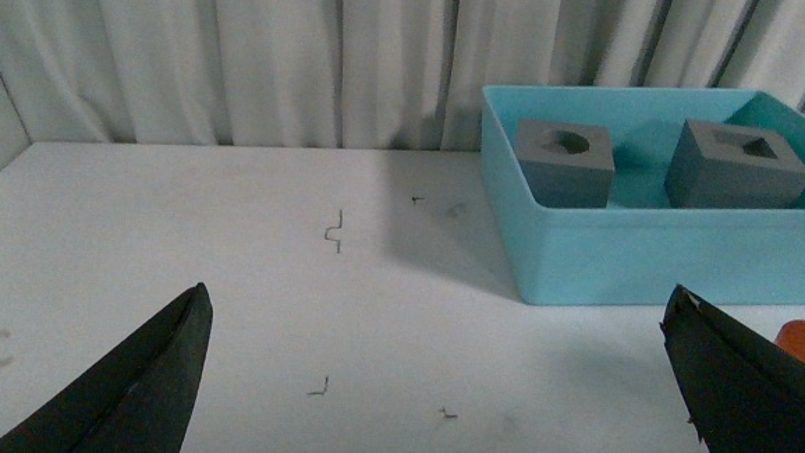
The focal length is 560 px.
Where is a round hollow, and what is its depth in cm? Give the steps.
Location: (568, 142)
Edge pixels: (541, 138), (589, 145)
Span in the image = √((589 - 541)² + (145 - 138)²) = 49 px
Real span ≈ 4.5 cm
Distance from the camera = focal length · real span / span in the image = 560 · 4.5 / 49 = 51.4 cm
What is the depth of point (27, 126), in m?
0.673
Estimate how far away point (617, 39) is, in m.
0.590
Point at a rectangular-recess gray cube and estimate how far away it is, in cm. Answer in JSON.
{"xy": [727, 166], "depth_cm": 50.7}
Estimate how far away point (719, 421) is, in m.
0.086
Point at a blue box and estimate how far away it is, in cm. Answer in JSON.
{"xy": [566, 261], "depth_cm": 42.8}
